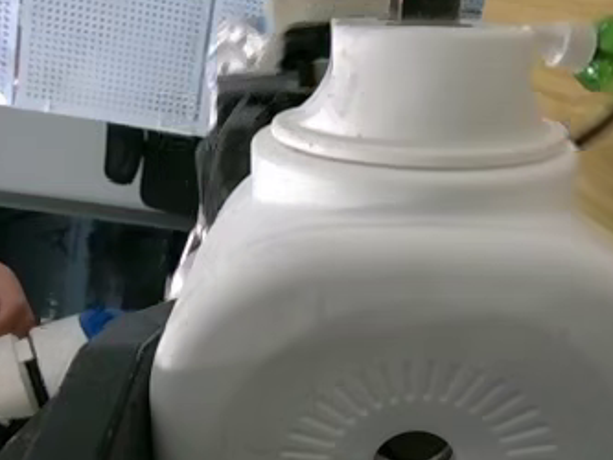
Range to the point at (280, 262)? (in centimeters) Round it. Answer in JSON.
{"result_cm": 7}
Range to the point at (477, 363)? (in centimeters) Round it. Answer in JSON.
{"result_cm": 7}
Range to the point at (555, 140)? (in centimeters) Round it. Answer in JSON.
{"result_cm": 7}
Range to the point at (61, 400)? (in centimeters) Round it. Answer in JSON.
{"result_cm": 7}
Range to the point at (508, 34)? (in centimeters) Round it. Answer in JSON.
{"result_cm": 7}
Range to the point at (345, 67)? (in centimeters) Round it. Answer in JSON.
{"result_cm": 7}
